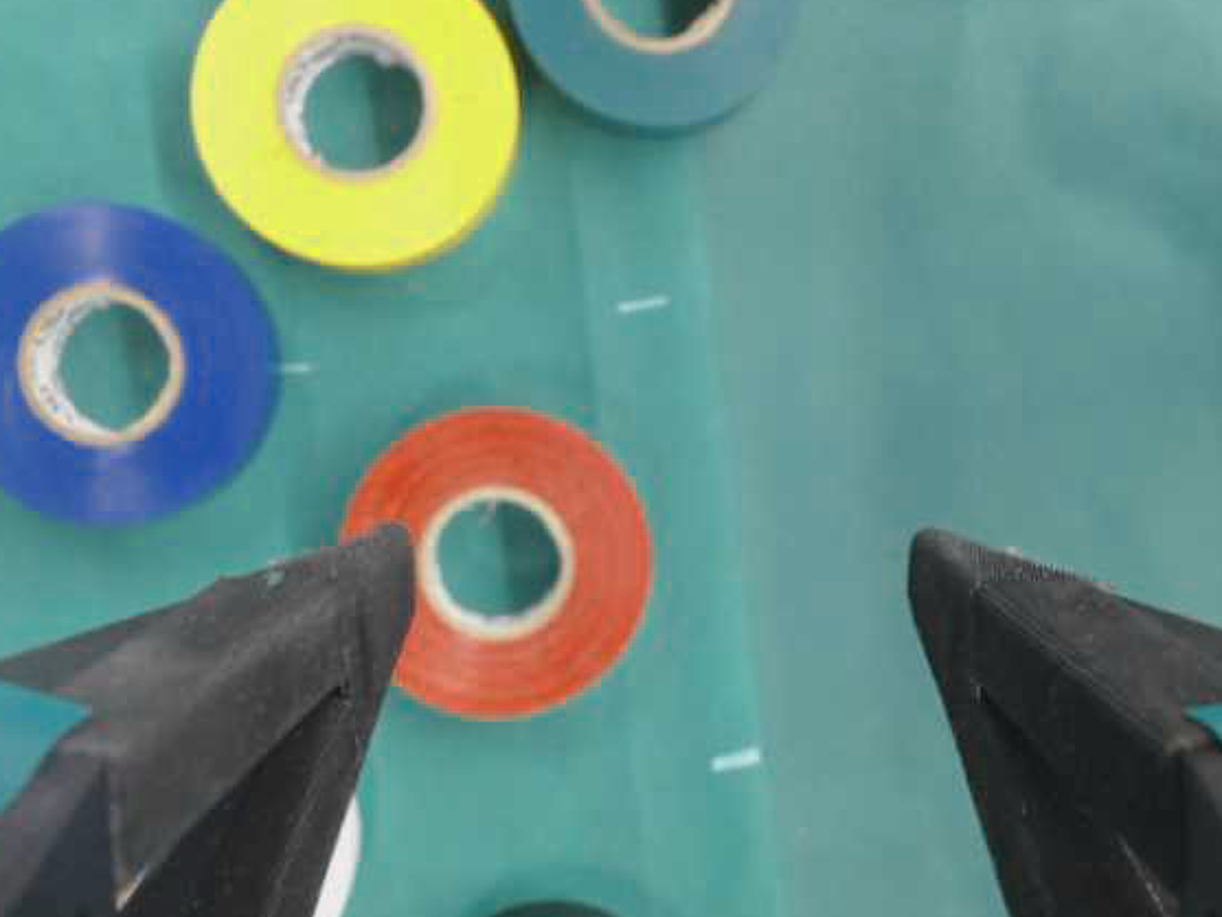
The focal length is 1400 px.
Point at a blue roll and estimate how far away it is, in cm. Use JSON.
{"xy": [106, 358], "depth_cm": 34.7}
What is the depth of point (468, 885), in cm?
36.0
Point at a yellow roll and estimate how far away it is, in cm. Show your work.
Location: (356, 119)
Edge pixels: (194, 128), (516, 128)
Span in pixels = 516 - 194 = 322 px
Real span: about 7.6 cm
Depth = focal length * real span / span in pixels = 1400 * 7.6 / 322 = 33.0 cm
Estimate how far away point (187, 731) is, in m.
0.092
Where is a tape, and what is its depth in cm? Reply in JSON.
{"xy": [501, 558], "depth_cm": 35.8}
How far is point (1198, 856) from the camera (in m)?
0.085
